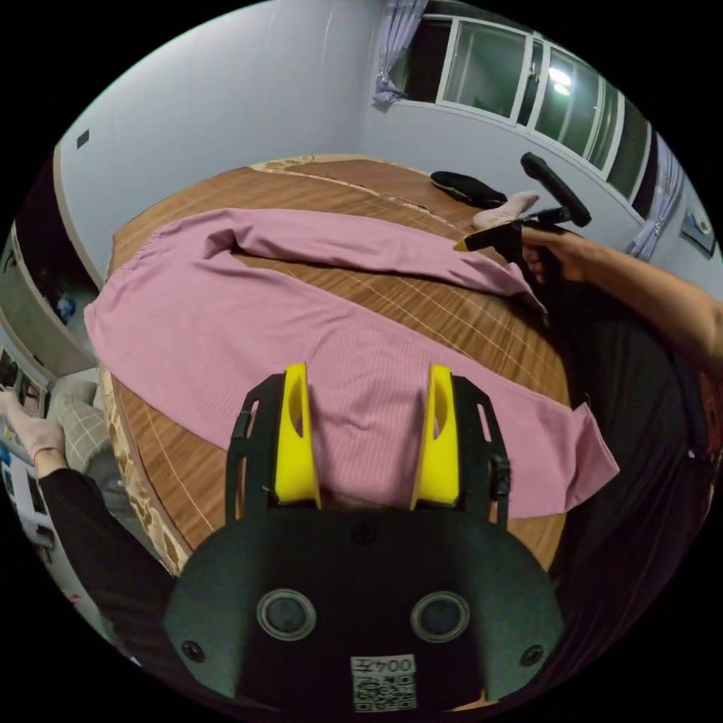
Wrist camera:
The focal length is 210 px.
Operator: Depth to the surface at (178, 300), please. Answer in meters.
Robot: 0.265 metres
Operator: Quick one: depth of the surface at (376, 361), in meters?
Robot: 0.252 metres
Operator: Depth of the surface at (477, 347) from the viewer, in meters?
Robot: 0.301 metres
